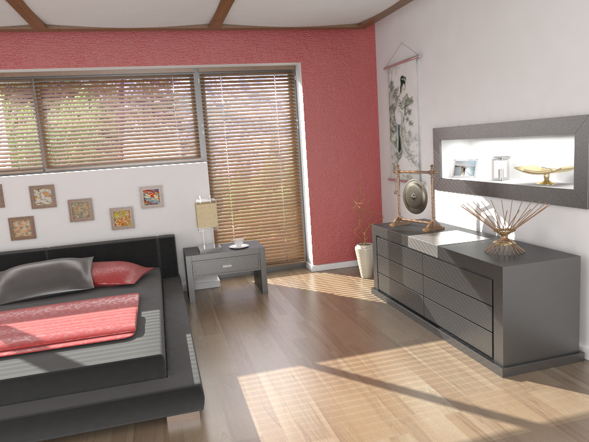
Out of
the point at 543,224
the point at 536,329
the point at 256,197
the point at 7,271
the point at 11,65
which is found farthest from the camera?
the point at 256,197

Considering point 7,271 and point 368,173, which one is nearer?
point 7,271

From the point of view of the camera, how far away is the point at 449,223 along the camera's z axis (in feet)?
13.7

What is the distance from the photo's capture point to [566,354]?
2.87m

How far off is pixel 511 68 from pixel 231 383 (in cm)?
262

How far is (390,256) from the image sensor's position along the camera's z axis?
401 cm

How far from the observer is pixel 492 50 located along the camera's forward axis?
11.3 ft

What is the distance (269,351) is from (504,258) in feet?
5.08

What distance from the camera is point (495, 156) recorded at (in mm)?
3912

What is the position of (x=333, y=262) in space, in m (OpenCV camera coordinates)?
(0.41, 0.44, 5.35)

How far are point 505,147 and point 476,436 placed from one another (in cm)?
229

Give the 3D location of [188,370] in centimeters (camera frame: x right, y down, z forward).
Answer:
(-55, 78, 266)

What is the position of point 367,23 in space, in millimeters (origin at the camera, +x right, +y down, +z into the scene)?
(664, -1804, 4658)

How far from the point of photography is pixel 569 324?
2847mm

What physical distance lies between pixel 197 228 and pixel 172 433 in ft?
8.18

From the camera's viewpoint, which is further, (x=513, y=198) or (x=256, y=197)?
(x=256, y=197)

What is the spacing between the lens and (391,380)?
2.81m

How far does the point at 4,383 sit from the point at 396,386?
1.94 m

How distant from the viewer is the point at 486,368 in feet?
9.42

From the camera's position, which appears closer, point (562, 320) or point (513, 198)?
point (562, 320)

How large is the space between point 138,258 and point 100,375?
2.12m

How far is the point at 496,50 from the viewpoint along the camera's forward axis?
3400 millimetres

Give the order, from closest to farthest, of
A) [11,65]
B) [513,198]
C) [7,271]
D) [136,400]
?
[136,400]
[513,198]
[7,271]
[11,65]
